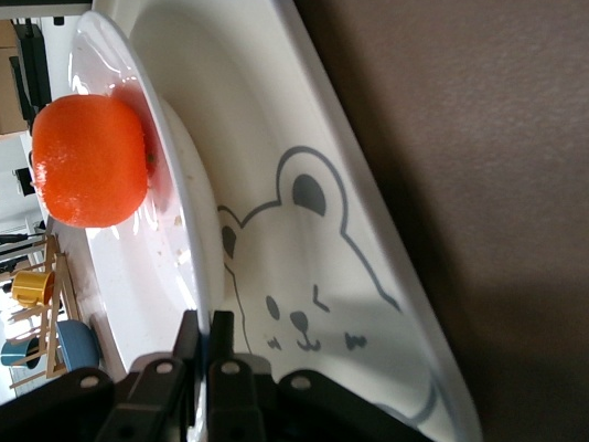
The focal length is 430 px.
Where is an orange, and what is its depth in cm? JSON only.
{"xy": [89, 169], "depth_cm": 20.8}
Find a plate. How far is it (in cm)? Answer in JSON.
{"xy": [325, 295], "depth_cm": 14.7}
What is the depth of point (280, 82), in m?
0.142
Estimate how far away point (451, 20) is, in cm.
9.1
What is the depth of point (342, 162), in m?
0.117
